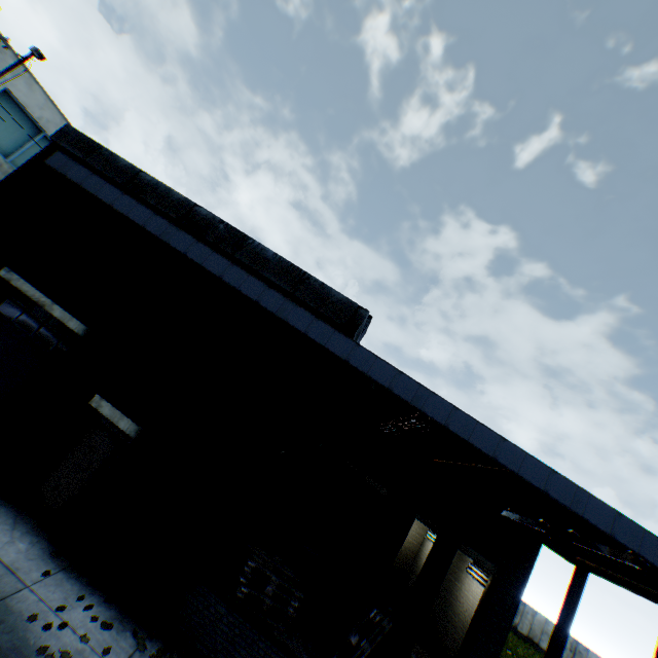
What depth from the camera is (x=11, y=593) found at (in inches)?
186

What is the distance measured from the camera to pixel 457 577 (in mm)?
12062

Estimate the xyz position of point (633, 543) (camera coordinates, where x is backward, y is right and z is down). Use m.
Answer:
(-5.06, 4.69, 3.30)

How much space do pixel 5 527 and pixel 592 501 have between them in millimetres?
9792

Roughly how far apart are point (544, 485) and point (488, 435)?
1097 millimetres

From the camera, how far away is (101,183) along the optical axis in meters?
6.93

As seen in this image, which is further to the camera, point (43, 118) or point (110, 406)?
point (43, 118)

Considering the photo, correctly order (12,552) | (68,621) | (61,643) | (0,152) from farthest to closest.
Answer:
(0,152) > (12,552) > (68,621) > (61,643)

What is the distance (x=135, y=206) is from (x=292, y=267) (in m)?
3.48

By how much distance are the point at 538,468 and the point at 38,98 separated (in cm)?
2430

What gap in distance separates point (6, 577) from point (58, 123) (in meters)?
21.0

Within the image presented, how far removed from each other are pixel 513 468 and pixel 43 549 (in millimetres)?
8172

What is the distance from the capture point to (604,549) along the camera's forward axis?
596 cm

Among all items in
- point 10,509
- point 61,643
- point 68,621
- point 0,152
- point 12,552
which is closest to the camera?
point 61,643

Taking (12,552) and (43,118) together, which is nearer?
(12,552)

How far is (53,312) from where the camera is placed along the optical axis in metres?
7.39

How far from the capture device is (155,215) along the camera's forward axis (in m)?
6.72

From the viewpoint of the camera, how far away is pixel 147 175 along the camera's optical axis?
868 cm

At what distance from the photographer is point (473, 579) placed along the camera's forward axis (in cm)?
1118

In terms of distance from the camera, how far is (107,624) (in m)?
5.25

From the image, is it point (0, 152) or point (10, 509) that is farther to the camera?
point (0, 152)

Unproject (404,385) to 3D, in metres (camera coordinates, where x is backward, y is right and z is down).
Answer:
(-5.75, 1.32, 0.98)

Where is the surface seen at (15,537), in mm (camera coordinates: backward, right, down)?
(-5625, -5353, 3560)
